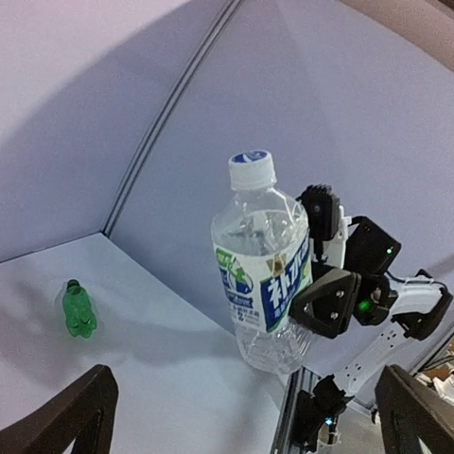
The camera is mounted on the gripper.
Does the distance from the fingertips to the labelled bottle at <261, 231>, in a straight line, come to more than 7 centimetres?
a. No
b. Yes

b.

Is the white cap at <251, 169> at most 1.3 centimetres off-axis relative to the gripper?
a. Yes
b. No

b.

